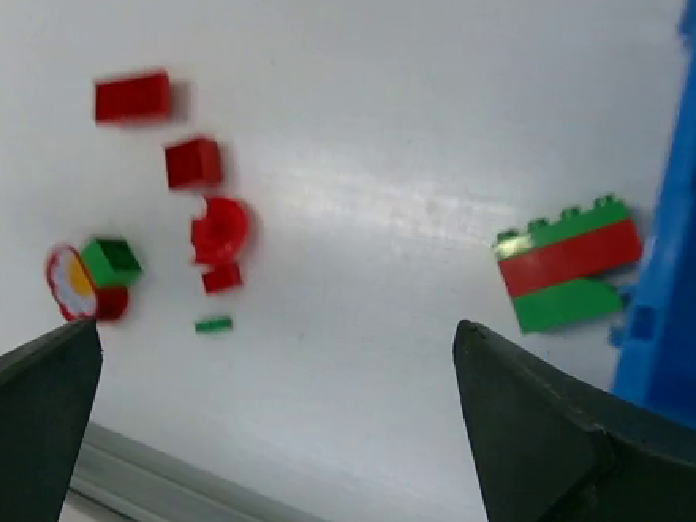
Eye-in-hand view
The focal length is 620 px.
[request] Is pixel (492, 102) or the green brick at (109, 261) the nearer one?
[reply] pixel (492, 102)
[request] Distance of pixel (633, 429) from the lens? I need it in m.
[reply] 0.086 metres from the camera.
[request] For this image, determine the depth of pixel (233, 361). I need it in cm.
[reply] 41.1 centimetres or so.
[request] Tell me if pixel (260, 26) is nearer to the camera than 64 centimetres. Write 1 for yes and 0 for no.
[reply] 1
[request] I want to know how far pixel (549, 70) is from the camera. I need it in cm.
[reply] 33.7 centimetres.
